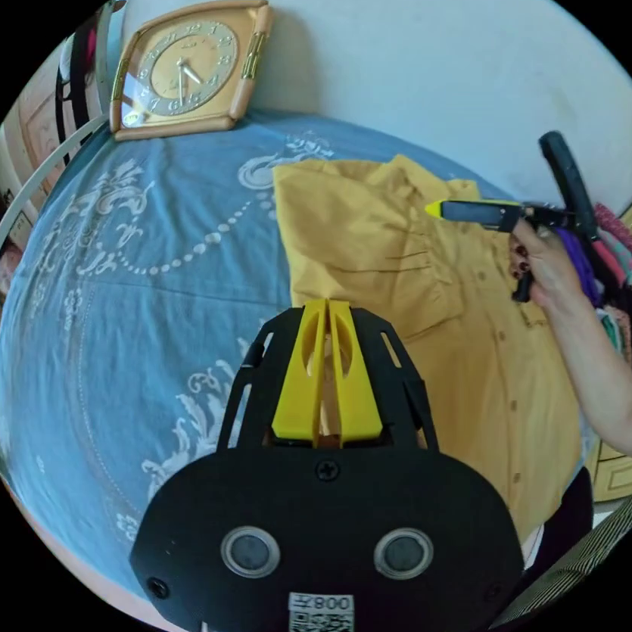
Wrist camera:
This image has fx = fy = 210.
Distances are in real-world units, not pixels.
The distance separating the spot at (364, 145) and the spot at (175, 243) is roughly 528 mm.
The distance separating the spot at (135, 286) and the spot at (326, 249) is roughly 268 mm.
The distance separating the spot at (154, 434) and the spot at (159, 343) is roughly 104 mm.
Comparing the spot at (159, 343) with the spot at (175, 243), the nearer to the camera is the spot at (159, 343).
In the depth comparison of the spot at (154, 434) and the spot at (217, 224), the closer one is the spot at (154, 434).
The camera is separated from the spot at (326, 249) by 281 mm.
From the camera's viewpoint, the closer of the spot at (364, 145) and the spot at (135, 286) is the spot at (135, 286).
